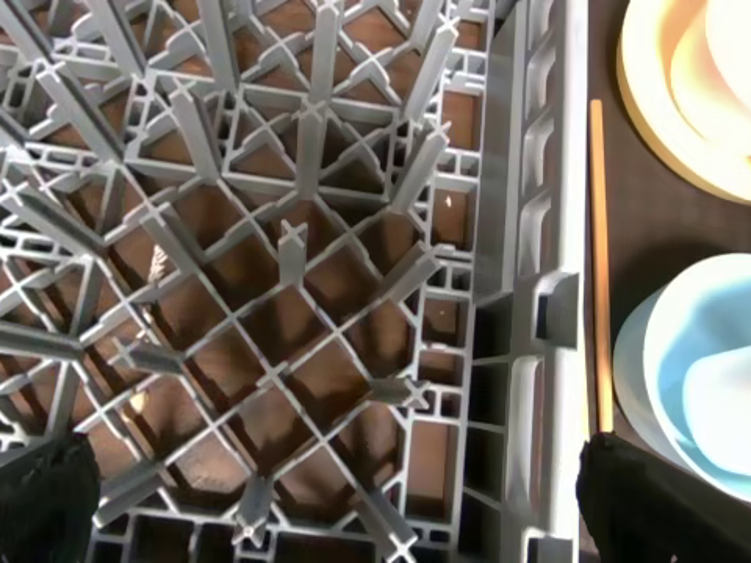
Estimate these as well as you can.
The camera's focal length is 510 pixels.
If the gripper moves 30 cm in the direction it points, is it still short of the light blue bowl seen at (742, 302), or not? Answer yes or no.
No

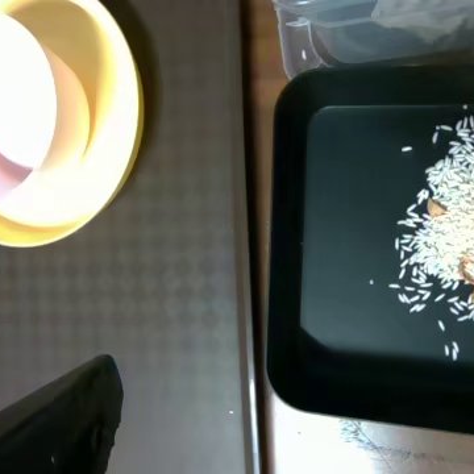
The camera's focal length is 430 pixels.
If the gripper moves 32 cm in the direction it points, is it still short of the black tray seen at (361, 366), or not? Answer yes or no.
No

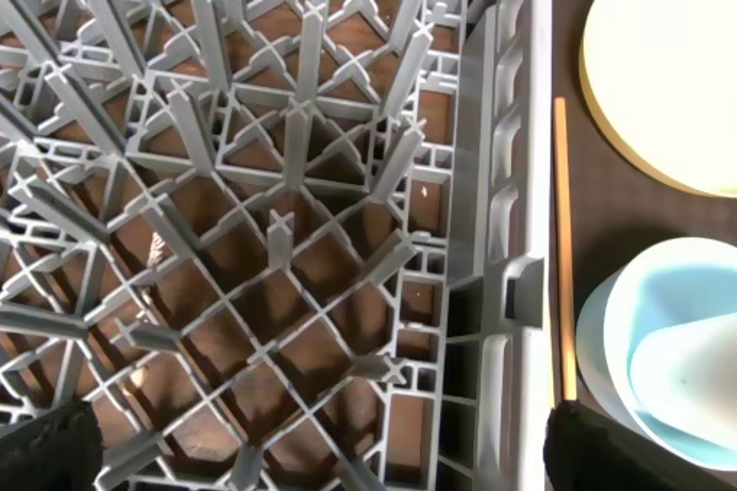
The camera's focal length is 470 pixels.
If the gripper moves 33 cm in the direction it points, is it still short of the light blue bowl seen at (694, 280), or not? Answer yes or no.
No

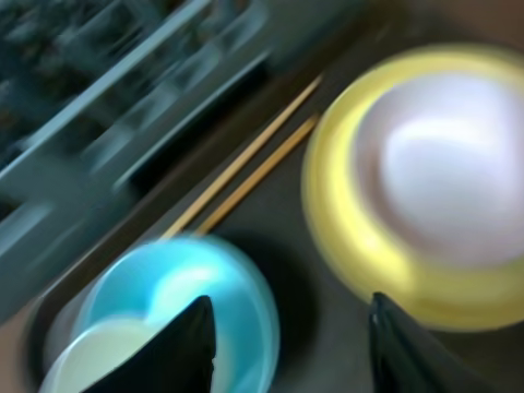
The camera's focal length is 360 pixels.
If the gripper moves 6 cm in the direction it points, is it still short of the light blue bowl seen at (173, 271), or not? Answer yes or no.
Yes

